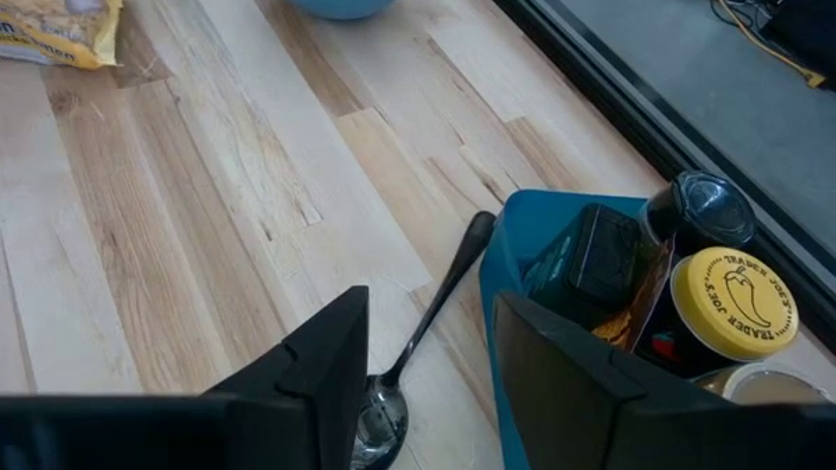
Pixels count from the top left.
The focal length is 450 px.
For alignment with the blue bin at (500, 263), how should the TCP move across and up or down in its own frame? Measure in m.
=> right: 0.050m / down: 0.049m
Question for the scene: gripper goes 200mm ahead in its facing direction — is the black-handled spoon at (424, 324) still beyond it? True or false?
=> false
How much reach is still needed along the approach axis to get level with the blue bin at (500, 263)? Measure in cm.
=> ~13.2cm
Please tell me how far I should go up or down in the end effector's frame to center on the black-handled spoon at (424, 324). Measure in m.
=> down: 0.094m
